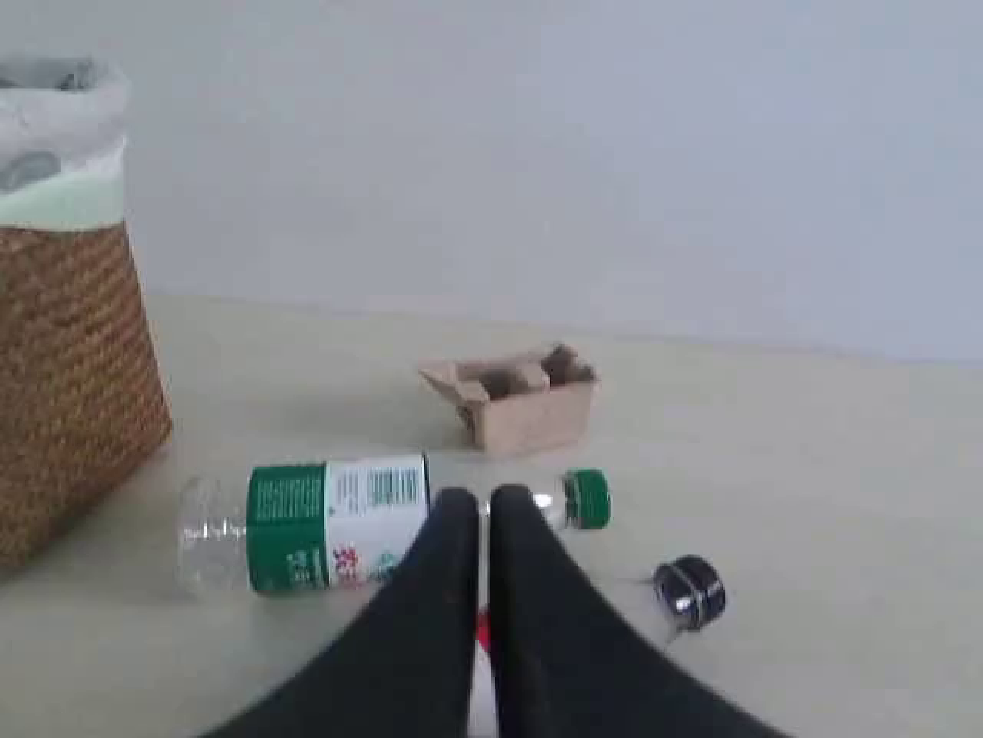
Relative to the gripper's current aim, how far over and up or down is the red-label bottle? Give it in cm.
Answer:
right 9.3 / down 15.8
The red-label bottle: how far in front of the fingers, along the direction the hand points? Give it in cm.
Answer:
18.2
